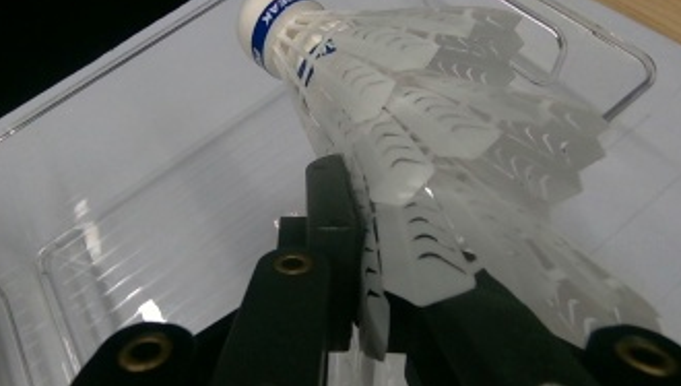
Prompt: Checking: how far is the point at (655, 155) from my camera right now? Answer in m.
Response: around 0.225 metres

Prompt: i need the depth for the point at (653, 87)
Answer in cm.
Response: around 24.3 centimetres

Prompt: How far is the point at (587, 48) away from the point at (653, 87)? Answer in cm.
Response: around 4.0 centimetres

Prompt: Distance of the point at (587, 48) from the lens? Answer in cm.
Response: around 26.0 centimetres

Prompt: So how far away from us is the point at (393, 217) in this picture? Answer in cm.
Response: around 8.6 centimetres

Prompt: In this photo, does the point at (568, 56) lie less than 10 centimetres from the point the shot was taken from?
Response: no

